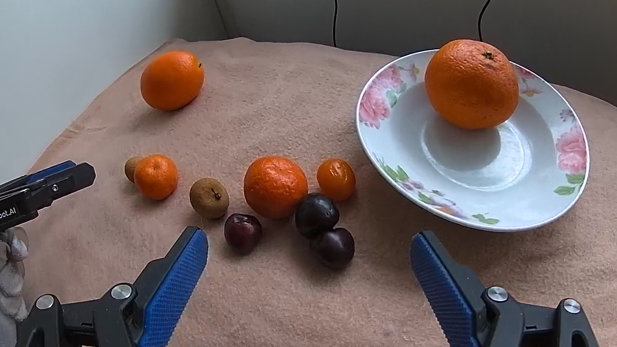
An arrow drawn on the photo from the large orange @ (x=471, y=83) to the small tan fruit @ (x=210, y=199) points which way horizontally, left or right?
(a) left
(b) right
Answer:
a
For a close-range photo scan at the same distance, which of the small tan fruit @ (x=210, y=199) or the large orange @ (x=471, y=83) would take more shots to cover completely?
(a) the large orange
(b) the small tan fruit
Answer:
a
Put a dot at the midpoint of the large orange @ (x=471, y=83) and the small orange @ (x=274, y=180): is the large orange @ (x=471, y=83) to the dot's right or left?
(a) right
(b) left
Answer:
a
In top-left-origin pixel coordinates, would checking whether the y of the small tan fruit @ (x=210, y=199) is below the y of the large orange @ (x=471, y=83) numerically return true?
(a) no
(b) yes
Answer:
a
